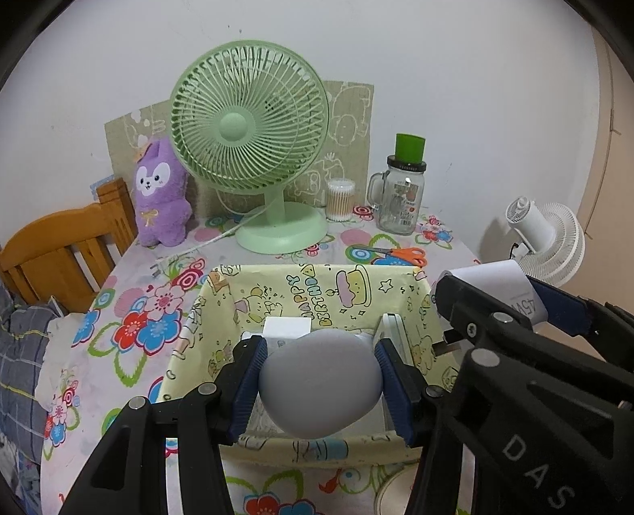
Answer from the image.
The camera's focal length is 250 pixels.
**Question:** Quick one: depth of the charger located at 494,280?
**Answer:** about 0.10 meters

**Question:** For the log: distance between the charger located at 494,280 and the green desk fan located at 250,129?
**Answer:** about 0.27 meters

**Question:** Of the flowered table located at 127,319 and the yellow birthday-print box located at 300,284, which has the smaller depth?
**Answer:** the yellow birthday-print box

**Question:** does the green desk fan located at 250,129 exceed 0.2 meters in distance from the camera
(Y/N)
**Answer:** Y

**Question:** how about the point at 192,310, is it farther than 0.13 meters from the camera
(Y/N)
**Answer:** Y

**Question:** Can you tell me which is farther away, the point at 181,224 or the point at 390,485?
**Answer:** the point at 181,224

